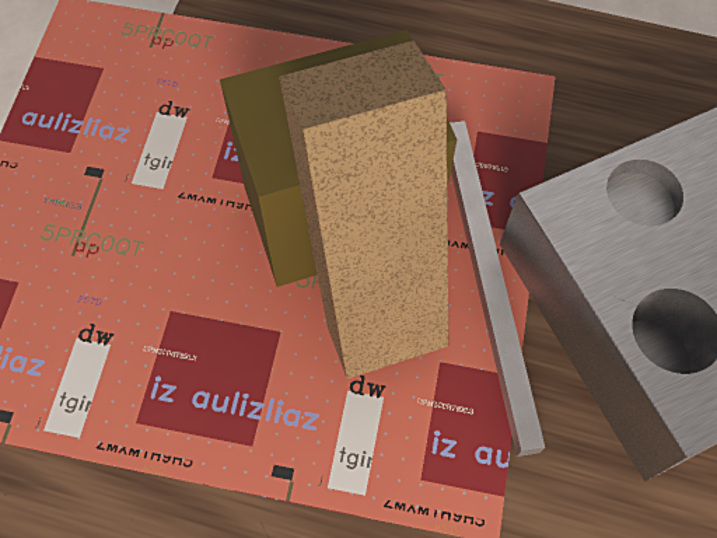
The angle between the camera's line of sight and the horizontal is 66°.
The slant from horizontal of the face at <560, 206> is 0°.
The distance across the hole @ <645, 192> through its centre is 4.3 cm.
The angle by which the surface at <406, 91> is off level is 17°.
